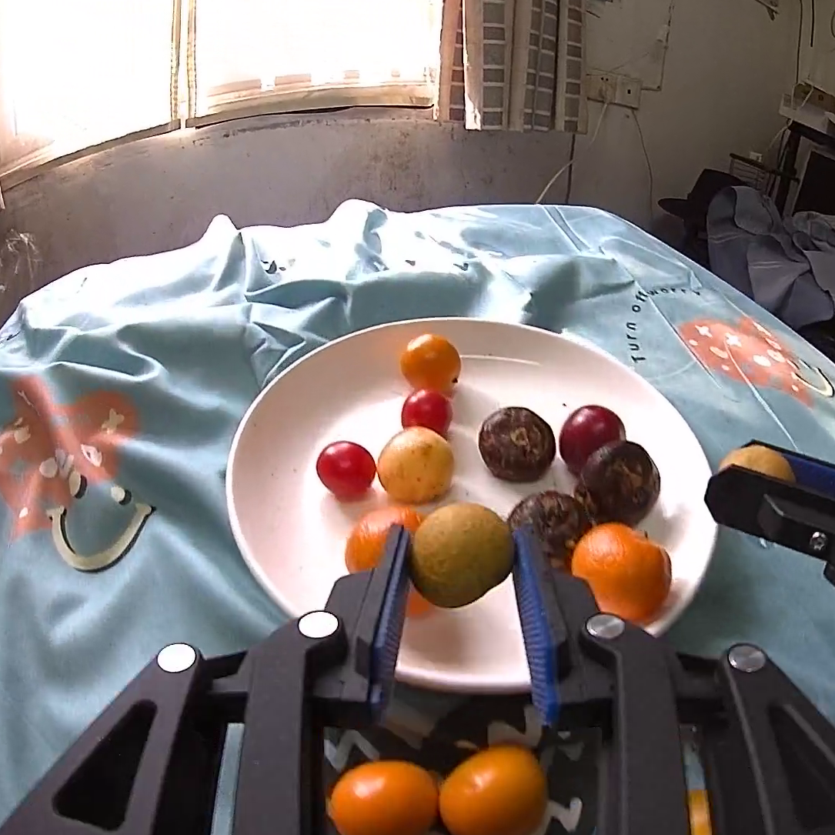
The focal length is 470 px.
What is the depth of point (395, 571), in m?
0.101
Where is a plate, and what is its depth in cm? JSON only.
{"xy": [306, 467], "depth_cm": 24.9}
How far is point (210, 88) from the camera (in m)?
0.686
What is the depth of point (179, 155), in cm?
74.6
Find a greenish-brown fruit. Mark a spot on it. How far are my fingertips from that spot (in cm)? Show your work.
Where the fingertips would meet: at (459, 539), depth ≈ 13.1 cm
Greenish-brown fruit: at (462, 556), depth ≈ 10.8 cm
Ahead = object depth − fingertip depth = 10.8 − 13.1 = -2.3 cm
Right of the fingertips ≈ 0.1 cm
Down from the fingertips ≈ -0.2 cm
Total distance = √(ahead² + right² + down²) = √((-2.3)² + 0.1² + (-0.2)²) = 2.3 cm
